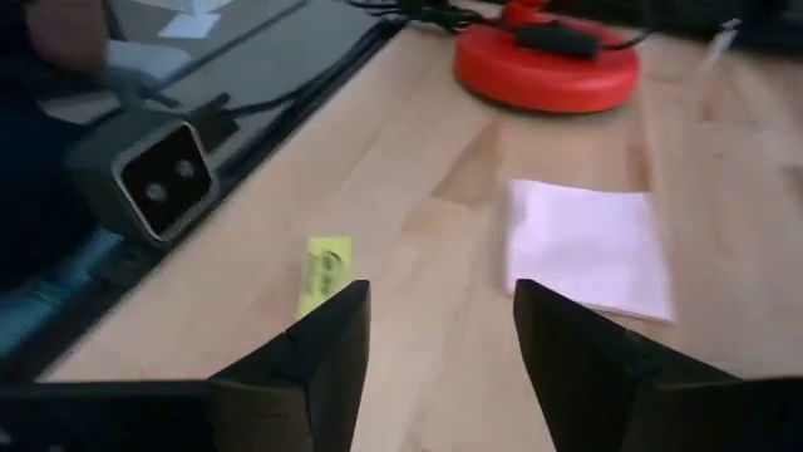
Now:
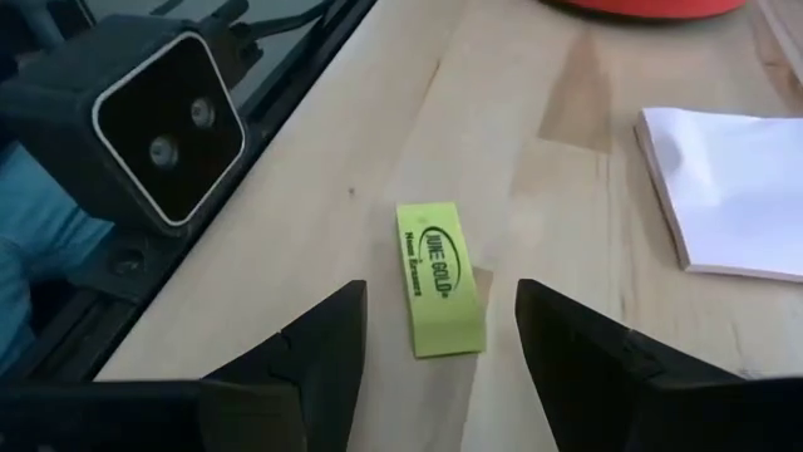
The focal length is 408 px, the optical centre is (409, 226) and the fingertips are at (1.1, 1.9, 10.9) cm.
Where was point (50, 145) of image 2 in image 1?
[88, 185]
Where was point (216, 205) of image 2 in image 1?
[189, 228]
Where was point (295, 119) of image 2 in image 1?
[257, 174]
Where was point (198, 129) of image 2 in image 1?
[182, 178]
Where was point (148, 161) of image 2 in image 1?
[145, 197]
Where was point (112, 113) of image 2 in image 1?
[127, 168]
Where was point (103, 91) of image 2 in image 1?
[125, 155]
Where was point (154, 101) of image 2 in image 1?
[154, 161]
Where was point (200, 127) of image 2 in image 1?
[183, 176]
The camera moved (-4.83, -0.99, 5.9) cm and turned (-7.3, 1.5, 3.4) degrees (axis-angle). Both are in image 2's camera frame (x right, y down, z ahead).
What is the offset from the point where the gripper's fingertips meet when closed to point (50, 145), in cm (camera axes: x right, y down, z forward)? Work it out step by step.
Same point in image 1: (88, 185)
Lens distortion: small, but the shift is too small to rely on once the turn is undone
Depth by eye ~ 9.2 cm
Right of the camera ~ -8.3 cm
Down from the camera ~ -1.9 cm
From the fingertips = (right, down, depth) - fingertips = (-8.3, -1.9, 9.2) - (1.1, 1.9, 10.9) = (-9.4, -3.8, -1.7) cm
Would closing now pinch that exact spot? no
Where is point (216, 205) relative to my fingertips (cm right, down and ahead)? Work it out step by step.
Same point in image 1: (189, 228)
Lens distortion: small
With the camera's turn undone = (189, 228) rotated by (7.3, -1.5, -3.4) degrees = (173, 189)
Disparity in x = 173 - 216 = -43 px
Pixels from centre = 173 - 409 = -236 px
Depth = (focal length * move right - pixels from centre * move ahead) / disparity = (408 * (-4.83) - (-236) * 5.9) / (-43) = (-1970.64 - (-1392.4)) / (-43) = -578.24 / (-43) = 13.4 cm
Right of the camera = (x - centre x) * depth / focal length = (216 - 409) * 13.4 / 408 = -6.3 cm
Down from the camera = (y - centre y) * depth / focal length = (205 - 226) * 13.4 / 408 = -0.7 cm
From the fingertips = (right, down, depth) - fingertips = (-6.3, -0.7, 13.4) - (1.1, 1.9, 10.9) = (-7.4, -2.6, 2.5) cm
Would closing now pinch that exact spot? no
